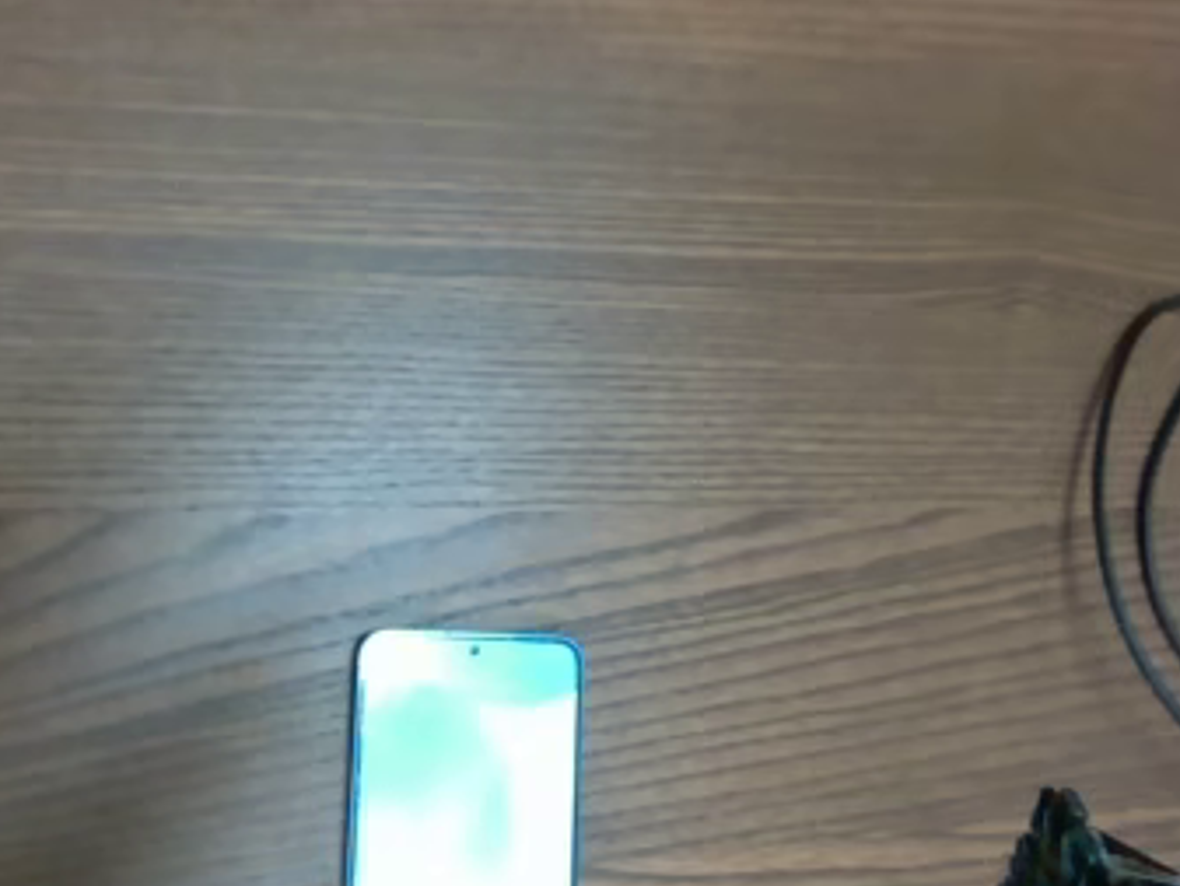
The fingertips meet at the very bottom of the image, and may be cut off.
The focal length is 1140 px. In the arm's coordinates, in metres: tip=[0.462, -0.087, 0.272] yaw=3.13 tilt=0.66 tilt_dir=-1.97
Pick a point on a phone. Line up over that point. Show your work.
Phone: pixel (467, 695)
Going straight down, the gripper lands at: (227, 700)
Error right in the picture ≈ 0.076 m
Error up in the picture ≈ 0.002 m
Picture right, in the arm's axes = (cos(yaw), sin(yaw)) = (cos(3.13), sin(3.13)) = (-1.000, 0.012)
Picture up, in the arm's axes = (-sin(yaw), cos(yaw)) = (-0.012, -1.000)
Move = error right * picture right + error up * picture up = 0.076 * (-1.000, 0.012) + 0.002 * (-0.012, -1.000) = (-0.076, -0.001) m
New position = tip + move = (0.462, -0.087) + (-0.076, -0.001) = (0.386, -0.088) m
Length of the move = sqrt((-0.076)^2 + (-0.001)^2) = 0.076 m
Already lined up (within 0.02 m)? 0.076 >= 0.02, so no
